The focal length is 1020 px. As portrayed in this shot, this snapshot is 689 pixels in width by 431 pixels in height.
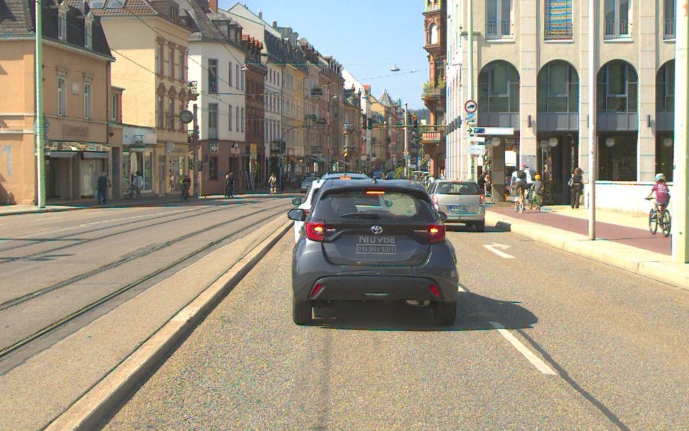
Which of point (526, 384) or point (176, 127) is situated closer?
point (526, 384)

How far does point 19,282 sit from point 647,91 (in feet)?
131

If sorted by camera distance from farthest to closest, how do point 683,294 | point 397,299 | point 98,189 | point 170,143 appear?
point 170,143 → point 98,189 → point 683,294 → point 397,299

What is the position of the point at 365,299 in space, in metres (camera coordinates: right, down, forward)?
(0.22, 0.84, 10.71)

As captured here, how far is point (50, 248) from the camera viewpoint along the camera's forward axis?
2134cm

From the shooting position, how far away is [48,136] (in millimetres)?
53473

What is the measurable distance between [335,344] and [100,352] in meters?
2.28

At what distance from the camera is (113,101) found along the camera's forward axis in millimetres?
64081

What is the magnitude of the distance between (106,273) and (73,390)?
8.75 metres

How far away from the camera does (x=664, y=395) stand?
7.31m

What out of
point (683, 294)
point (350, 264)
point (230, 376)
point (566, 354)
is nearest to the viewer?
point (230, 376)

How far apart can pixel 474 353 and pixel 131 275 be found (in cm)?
761

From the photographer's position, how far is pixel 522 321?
36.3 feet

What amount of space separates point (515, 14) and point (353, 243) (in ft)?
133

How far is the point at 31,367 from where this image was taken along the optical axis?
778 cm

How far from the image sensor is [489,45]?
49045 mm

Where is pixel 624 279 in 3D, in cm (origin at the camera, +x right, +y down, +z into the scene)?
(434, 93, 1579)

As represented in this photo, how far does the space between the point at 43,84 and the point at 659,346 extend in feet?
156

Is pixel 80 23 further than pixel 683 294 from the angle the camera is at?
Yes

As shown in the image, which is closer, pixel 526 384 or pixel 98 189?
pixel 526 384

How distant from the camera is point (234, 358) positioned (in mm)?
8670

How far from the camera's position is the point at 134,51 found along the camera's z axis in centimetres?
7081

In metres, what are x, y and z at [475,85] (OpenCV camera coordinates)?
(6.35, -5.99, 49.12)
